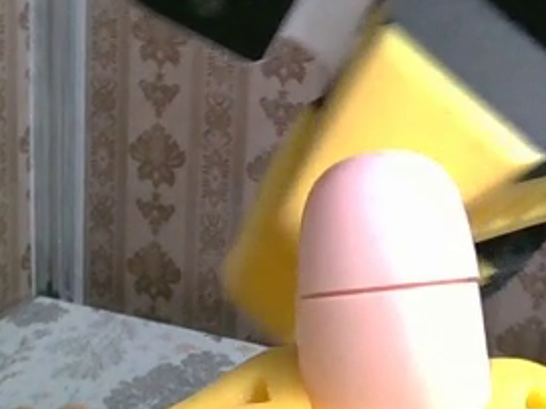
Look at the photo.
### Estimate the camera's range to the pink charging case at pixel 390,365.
Approx. 7.6cm

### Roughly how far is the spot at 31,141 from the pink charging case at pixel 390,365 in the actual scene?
Approx. 86.8cm

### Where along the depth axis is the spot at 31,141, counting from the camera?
Approx. 89.5cm

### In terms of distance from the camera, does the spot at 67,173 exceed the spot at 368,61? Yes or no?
Yes

